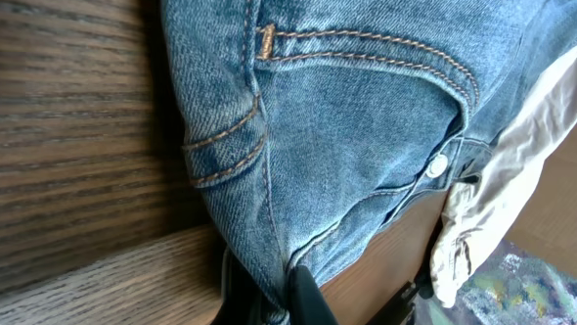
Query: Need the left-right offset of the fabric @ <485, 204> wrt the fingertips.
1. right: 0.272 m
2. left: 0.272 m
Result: 1
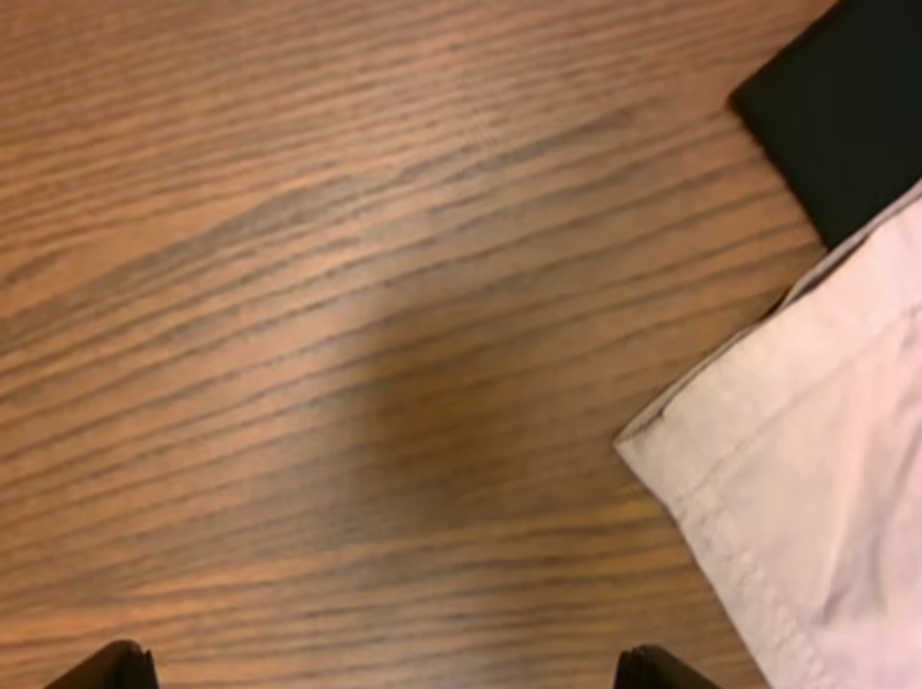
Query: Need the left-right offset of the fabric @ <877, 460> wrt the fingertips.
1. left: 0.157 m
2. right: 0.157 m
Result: 2
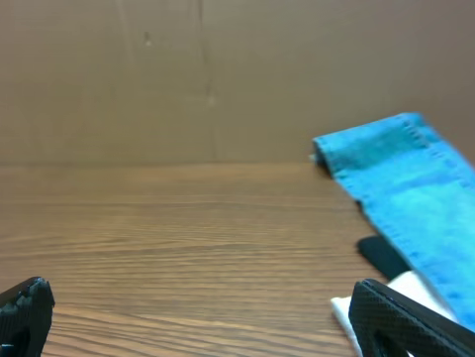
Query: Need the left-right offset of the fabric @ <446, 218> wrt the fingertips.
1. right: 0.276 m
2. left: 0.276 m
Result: 1
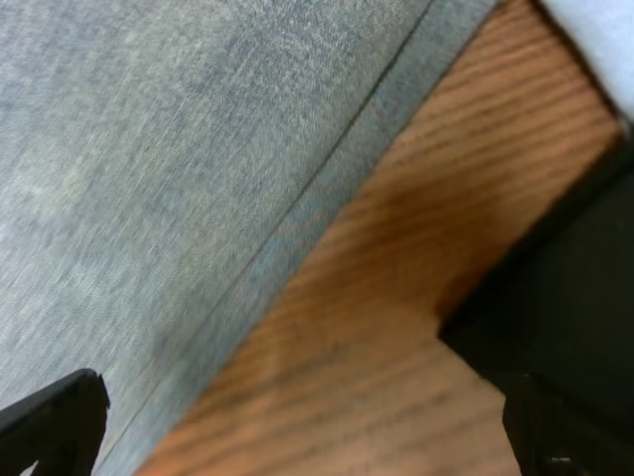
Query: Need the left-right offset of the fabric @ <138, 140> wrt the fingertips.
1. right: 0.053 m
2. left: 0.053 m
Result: 2
